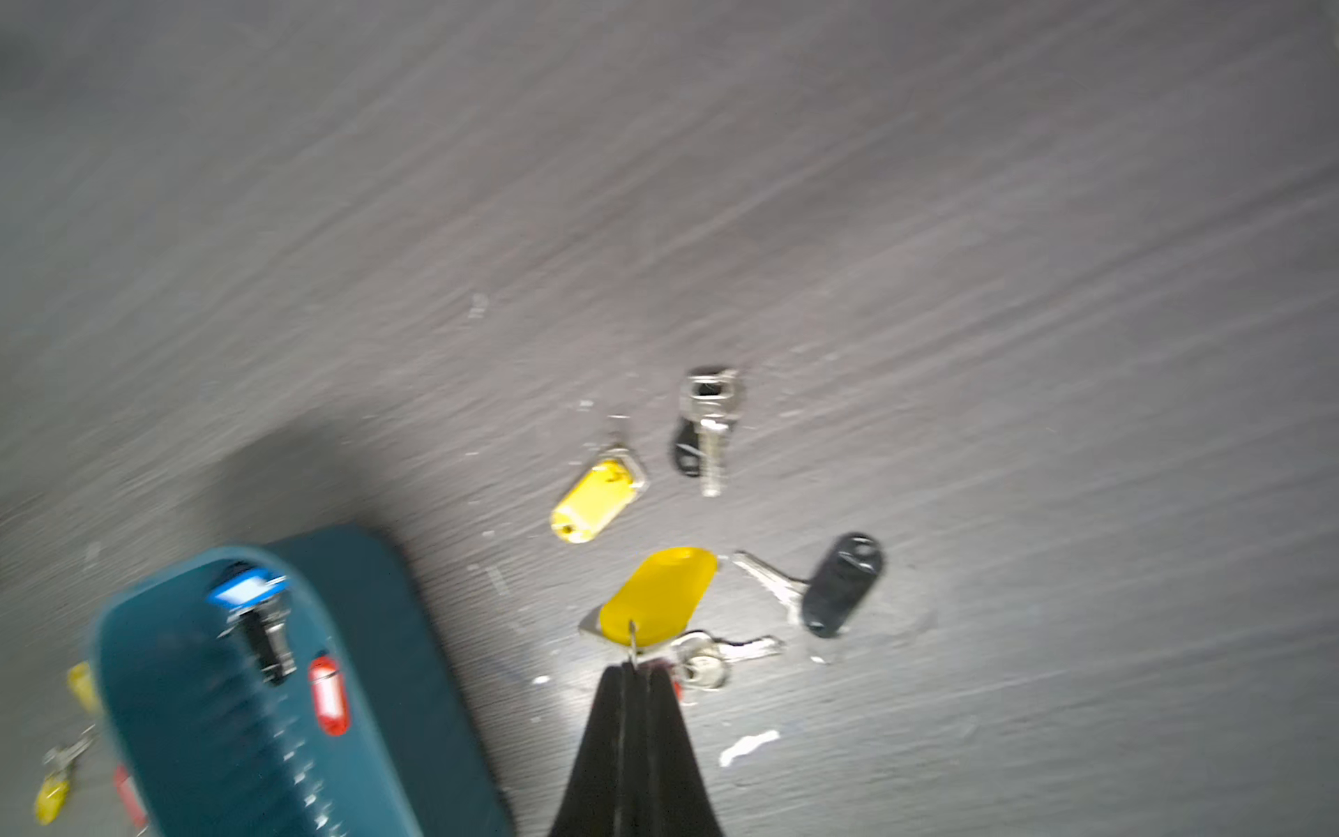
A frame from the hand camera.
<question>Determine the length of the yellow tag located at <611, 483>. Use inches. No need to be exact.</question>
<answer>2 inches</answer>
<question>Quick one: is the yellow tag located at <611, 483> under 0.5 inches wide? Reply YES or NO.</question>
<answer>NO</answer>
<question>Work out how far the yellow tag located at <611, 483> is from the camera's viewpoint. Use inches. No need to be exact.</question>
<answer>9 inches</answer>
